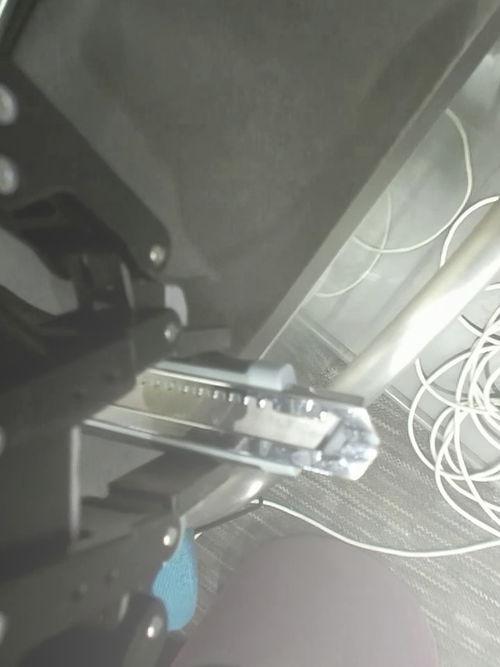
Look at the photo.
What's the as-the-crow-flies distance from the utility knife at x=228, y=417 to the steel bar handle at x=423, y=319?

5.6 inches

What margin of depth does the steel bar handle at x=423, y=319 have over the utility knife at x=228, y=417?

4.0 inches

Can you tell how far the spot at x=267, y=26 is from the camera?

7.1 inches

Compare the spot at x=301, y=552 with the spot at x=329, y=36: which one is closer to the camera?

The spot at x=329, y=36

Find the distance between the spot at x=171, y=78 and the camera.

7.9 inches

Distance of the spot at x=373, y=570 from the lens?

46.1 inches

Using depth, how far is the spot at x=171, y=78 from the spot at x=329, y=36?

2.6 inches

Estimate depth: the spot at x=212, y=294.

8.3 inches

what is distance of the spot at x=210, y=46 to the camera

7.5 inches

